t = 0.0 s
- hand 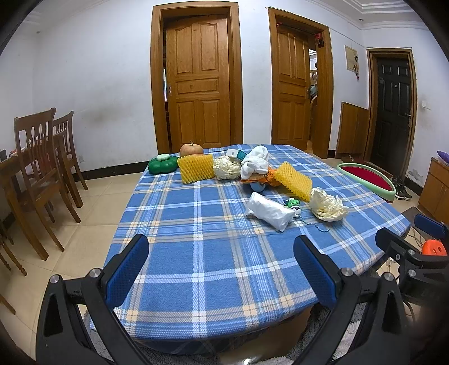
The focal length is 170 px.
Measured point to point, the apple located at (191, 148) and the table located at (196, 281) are 0.341 metres apart.
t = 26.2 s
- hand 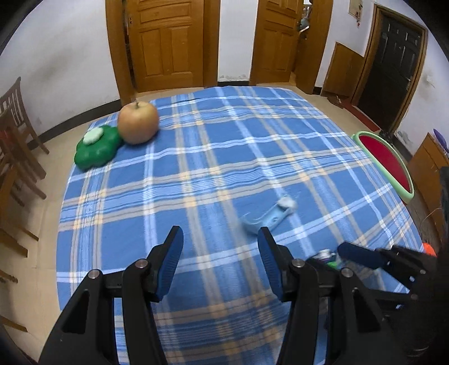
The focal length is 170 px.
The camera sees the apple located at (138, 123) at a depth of 0.205 metres.
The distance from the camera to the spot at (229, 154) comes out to 0.231 metres.
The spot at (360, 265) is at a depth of 0.116 metres.
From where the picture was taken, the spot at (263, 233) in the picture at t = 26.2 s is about 0.107 metres away.
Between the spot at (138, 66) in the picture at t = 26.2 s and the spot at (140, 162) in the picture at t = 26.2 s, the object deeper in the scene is the spot at (138, 66) in the picture at t = 26.2 s.
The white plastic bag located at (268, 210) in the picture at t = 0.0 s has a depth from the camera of 0.235 metres.
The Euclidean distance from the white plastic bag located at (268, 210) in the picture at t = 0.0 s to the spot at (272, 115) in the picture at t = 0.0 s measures 1.879 metres.
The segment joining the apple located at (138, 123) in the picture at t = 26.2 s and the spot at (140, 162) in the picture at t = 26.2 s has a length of 0.055 metres.
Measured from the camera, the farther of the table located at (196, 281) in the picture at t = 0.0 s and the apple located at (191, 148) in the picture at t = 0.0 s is the apple.
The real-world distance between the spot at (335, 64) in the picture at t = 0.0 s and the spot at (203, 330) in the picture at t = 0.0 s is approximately 2.796 metres.
